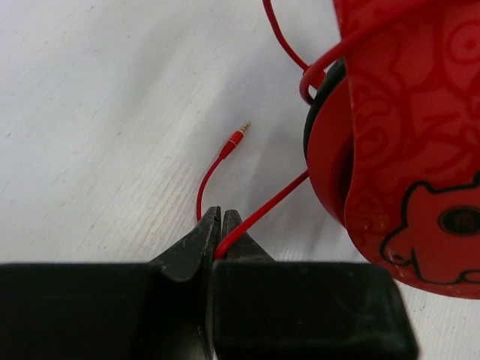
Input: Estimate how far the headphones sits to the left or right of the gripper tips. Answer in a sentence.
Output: The lateral shift required before the jaws line up with the headphones is 43 mm to the right.
